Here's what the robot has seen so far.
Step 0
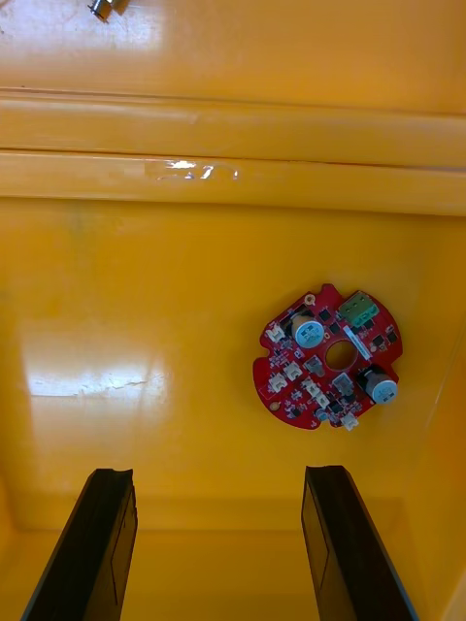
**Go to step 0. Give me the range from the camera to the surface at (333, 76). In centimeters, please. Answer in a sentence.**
It's 17.0 centimeters away.

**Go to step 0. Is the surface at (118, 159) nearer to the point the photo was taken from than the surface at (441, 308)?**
Yes

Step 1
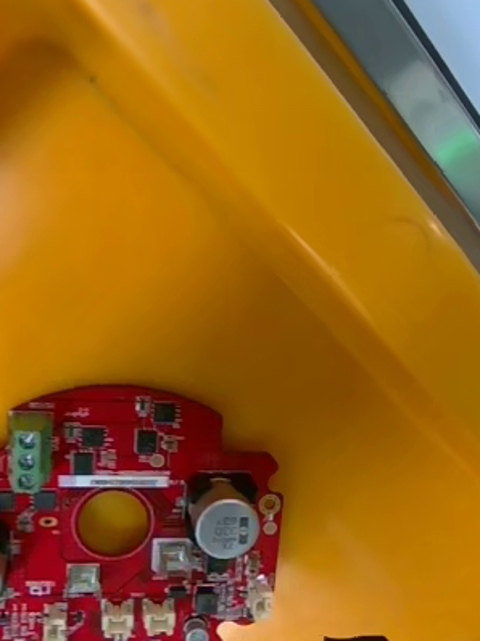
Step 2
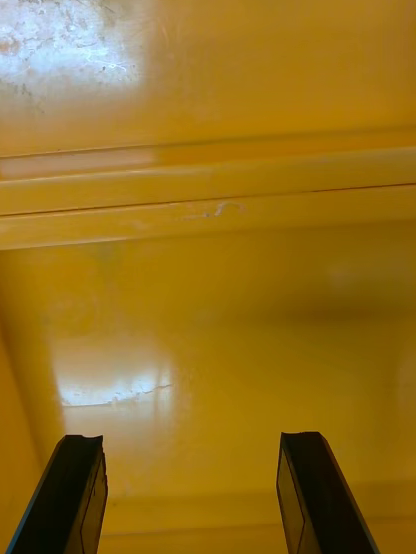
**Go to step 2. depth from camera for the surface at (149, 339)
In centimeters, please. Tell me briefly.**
Around 25.9 centimeters.

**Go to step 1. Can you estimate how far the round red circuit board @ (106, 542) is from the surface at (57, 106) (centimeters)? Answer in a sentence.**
The distance is about 10.8 centimeters.

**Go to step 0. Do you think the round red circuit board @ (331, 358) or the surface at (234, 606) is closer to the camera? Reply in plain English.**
The round red circuit board @ (331, 358), by the look of it.

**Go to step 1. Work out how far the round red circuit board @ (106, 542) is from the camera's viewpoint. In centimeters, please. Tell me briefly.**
Approximately 16.2 centimeters.

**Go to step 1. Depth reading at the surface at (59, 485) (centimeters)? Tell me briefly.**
Close to 15.6 centimeters.

